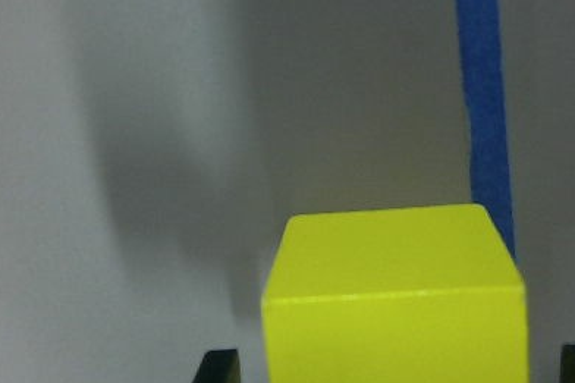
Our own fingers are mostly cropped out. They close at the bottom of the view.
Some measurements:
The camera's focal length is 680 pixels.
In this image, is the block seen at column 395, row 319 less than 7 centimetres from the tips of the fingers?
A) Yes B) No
A

